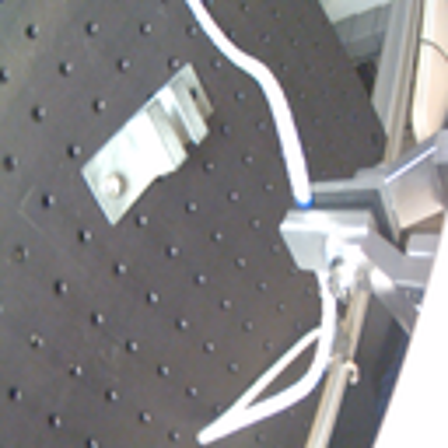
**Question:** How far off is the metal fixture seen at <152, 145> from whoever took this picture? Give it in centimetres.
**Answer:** 19.6

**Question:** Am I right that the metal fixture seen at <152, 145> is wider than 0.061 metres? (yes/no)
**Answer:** No

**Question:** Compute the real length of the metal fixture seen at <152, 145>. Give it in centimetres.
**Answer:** 8.9

